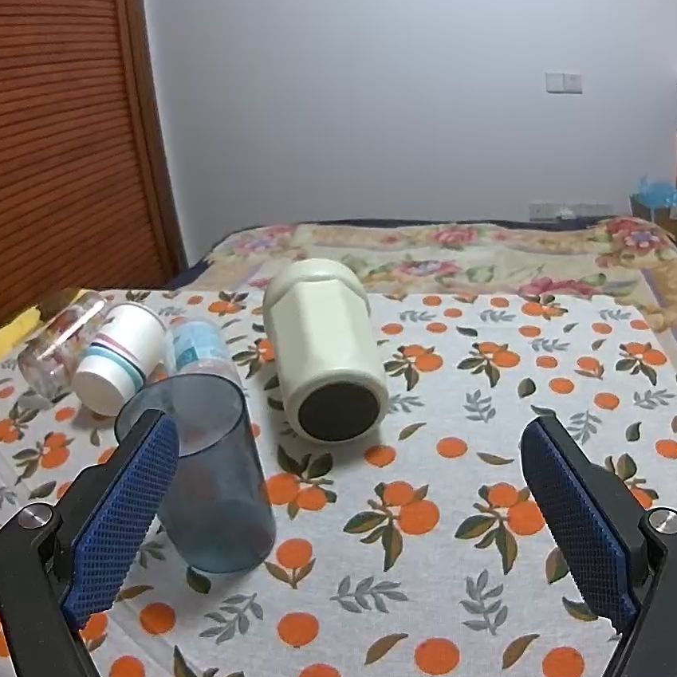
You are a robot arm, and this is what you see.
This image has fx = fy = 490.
Looking at the cream cup, how wide is it, in inches? Return JSON.

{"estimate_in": 2.8}

How much distance separates the camera from the cream cup, in inches? Return JSON.

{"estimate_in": 11.8}

